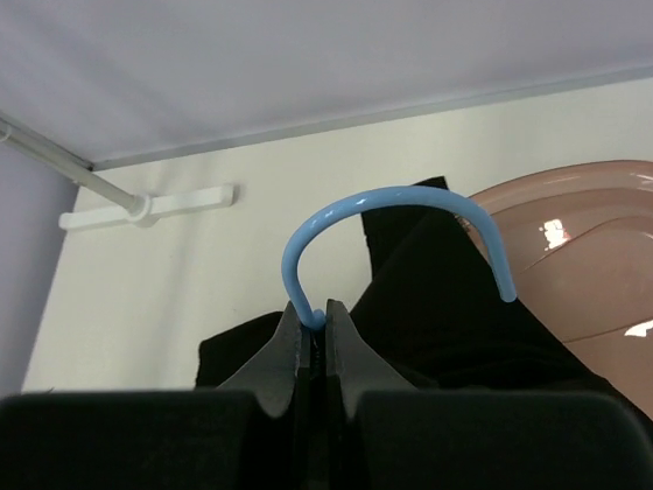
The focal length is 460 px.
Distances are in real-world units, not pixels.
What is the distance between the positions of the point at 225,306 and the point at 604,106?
1.803ft

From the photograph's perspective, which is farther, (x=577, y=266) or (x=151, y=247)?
(x=151, y=247)

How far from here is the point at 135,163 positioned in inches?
33.22

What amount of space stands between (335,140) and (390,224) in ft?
0.562

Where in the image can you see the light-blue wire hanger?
(395, 196)

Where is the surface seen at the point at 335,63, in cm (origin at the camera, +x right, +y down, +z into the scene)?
(1.1, -23.4, 59.1)

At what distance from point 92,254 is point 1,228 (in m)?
0.156

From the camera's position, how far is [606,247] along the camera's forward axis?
45.3cm

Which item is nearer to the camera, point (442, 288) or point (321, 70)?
point (442, 288)

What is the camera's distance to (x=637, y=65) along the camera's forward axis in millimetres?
548

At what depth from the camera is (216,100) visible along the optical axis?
682mm

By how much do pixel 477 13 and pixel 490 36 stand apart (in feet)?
0.129

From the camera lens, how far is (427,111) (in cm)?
63.8

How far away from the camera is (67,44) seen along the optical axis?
59.3cm

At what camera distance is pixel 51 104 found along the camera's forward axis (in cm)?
72.1

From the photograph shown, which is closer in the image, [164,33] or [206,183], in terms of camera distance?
[164,33]

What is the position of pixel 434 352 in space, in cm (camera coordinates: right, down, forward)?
(9.9, 9.9, 41.9)

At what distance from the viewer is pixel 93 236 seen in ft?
2.659
